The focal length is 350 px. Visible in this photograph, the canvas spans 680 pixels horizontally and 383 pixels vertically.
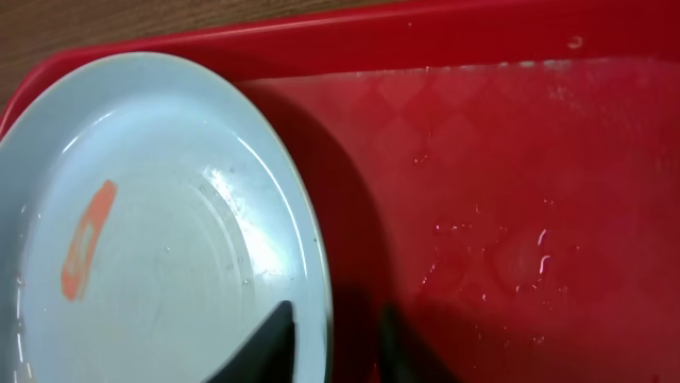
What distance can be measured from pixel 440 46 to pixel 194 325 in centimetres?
12.5

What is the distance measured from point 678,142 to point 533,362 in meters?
0.068

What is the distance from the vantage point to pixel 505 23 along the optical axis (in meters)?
0.095

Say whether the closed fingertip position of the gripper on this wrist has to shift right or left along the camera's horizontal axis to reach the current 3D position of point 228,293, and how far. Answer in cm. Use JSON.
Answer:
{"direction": "left", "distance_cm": 3.7}

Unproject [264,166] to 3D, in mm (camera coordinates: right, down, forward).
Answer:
(-24, -8, 115)

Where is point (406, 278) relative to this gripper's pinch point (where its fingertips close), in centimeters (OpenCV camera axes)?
(2.2, -0.8, 1.2)

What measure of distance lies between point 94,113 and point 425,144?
0.453 feet

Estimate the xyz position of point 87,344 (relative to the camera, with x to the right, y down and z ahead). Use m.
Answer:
(-0.103, 0.063, 0.141)

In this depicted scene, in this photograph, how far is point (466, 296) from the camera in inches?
3.94

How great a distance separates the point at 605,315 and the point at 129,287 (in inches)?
6.26

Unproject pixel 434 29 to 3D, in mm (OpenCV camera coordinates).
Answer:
(29, -47, 101)

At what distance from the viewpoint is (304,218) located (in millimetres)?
98

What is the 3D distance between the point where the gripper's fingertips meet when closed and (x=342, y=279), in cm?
1.9

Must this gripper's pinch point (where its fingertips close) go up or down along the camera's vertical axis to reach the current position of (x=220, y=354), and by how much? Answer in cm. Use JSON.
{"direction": "down", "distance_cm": 2.3}

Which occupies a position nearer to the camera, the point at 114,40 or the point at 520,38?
the point at 520,38

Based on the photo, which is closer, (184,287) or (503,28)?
(503,28)

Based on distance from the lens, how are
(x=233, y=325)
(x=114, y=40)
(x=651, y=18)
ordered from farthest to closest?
(x=114, y=40)
(x=233, y=325)
(x=651, y=18)

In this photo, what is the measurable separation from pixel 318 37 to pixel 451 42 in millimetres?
42

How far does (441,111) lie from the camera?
10.9cm

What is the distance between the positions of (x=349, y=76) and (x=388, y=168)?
3.6cm

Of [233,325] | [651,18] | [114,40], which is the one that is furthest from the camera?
[114,40]

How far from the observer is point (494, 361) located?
0.313ft

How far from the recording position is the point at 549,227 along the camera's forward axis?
95 millimetres

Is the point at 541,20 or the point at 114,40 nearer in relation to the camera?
the point at 541,20

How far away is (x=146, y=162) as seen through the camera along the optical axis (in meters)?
0.137

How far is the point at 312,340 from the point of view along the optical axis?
0.315 ft

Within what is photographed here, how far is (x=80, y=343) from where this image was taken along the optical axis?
0.142m
